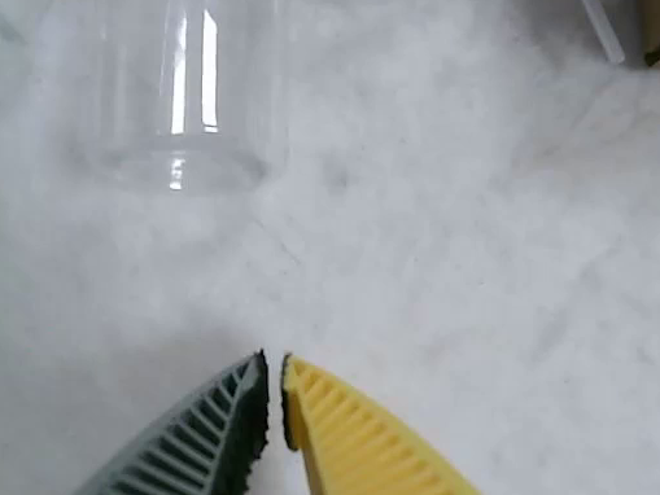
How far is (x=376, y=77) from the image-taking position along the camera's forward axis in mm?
198

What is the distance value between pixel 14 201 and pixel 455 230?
150mm

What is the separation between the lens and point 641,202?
0.630 feet

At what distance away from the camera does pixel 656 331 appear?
188 mm

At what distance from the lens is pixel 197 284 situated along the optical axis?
0.194 m

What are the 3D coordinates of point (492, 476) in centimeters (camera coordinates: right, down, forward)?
(4.9, 7.0, 18.3)

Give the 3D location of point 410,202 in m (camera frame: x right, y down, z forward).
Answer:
(0.026, -0.014, 0.193)

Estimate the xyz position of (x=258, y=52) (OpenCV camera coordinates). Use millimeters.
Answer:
(-23, -64, 193)

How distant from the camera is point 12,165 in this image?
20.1 centimetres

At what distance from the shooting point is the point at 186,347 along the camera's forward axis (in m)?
0.192

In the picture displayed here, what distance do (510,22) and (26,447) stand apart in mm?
213

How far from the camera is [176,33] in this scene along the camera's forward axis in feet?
0.590

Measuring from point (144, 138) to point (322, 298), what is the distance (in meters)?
0.076

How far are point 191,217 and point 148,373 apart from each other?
0.177 ft

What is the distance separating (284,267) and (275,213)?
1.8 centimetres

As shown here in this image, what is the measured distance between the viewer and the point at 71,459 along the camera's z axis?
0.189 metres

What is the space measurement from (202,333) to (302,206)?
2.11 inches

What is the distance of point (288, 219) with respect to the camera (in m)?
0.195
